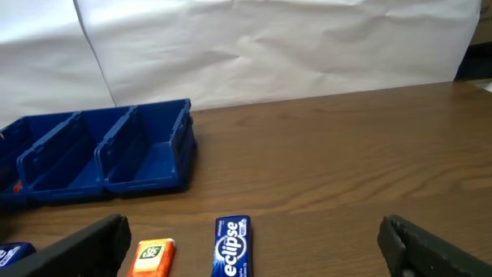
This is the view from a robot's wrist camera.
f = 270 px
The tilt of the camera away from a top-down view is 60°.
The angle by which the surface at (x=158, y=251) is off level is 5°.
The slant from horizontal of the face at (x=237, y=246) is 8°.
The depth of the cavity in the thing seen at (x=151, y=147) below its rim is 8 cm.
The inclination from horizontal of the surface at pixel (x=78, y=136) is 88°.
